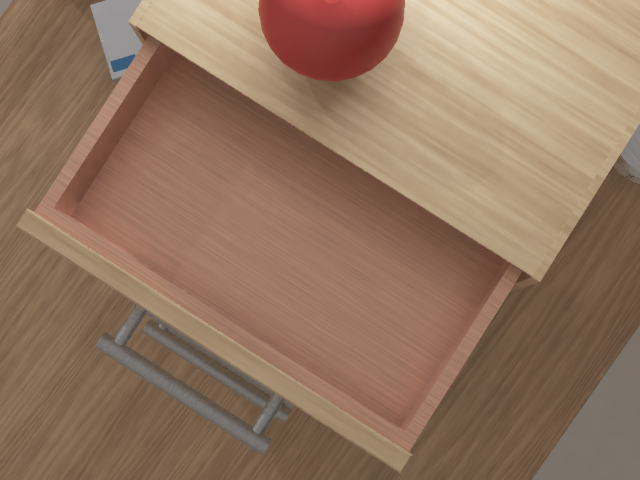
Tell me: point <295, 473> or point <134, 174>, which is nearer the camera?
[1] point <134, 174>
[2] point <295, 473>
[1] point <134, 174>
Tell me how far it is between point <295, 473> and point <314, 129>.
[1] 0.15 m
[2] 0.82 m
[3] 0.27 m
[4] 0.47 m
[4] 0.47 m
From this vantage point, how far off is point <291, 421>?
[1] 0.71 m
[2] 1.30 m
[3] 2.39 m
[2] 1.30 m
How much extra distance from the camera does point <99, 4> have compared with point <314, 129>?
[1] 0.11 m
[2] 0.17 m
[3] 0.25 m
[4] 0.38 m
[4] 0.38 m
